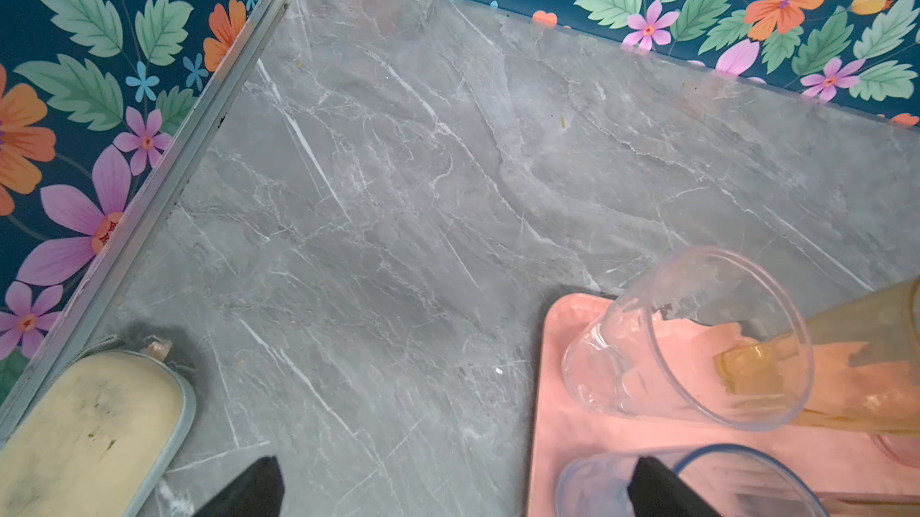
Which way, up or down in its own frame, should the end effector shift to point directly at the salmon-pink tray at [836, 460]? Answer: down
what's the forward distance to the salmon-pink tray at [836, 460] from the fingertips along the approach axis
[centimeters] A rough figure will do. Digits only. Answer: 14
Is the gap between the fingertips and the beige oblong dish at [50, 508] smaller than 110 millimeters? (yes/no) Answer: No
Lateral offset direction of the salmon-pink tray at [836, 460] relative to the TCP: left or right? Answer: right
